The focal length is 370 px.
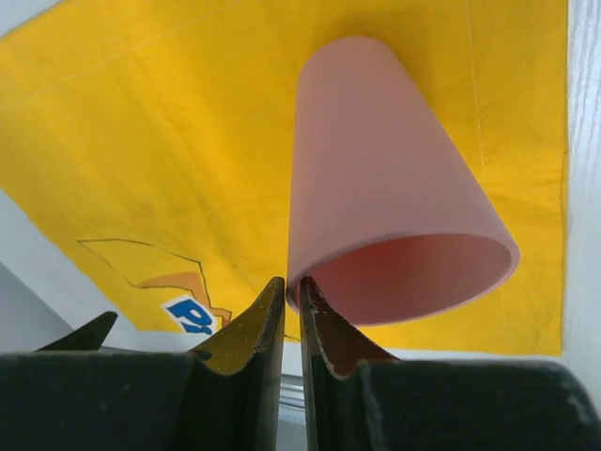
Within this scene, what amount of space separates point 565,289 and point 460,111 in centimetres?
16.8

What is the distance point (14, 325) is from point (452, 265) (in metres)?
0.796

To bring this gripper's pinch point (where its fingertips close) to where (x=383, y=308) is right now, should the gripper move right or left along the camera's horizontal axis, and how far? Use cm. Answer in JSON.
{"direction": "right", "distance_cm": 4.3}

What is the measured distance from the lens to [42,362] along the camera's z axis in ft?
0.110

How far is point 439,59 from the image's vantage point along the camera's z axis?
7.84 inches

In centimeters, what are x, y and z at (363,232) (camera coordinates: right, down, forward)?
(2.0, 0.1, 11.5)

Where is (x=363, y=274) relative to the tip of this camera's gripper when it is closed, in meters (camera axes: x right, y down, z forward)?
(0.035, 0.003, 0.032)

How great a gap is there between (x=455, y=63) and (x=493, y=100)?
3.0cm

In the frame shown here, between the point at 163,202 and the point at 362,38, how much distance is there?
239 mm

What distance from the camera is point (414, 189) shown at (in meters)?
0.120

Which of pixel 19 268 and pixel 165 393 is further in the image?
pixel 19 268

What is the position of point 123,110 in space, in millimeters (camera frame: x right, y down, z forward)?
(-142, -95, 293)

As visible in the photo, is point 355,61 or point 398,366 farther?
point 355,61

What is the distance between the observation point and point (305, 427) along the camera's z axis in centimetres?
64.0

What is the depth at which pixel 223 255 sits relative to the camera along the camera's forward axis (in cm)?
37.8

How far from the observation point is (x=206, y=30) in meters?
0.228

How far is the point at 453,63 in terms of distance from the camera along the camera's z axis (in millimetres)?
198

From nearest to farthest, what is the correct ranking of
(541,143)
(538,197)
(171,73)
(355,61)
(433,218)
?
1. (433,218)
2. (355,61)
3. (541,143)
4. (538,197)
5. (171,73)

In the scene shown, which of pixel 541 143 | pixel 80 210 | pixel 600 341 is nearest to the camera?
pixel 541 143

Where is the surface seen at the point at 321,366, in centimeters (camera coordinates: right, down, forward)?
(0.4, 2.4, 6.5)

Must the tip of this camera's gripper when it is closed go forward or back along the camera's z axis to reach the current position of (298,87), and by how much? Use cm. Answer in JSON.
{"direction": "forward", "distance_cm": 6.3}

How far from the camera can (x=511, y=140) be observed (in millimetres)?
215

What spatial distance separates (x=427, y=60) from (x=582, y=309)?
0.754 ft

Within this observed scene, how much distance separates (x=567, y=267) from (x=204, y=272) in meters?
0.336

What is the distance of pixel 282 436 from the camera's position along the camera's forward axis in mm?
714

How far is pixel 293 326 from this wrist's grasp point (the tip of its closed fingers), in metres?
0.295

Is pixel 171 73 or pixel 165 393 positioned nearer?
pixel 165 393
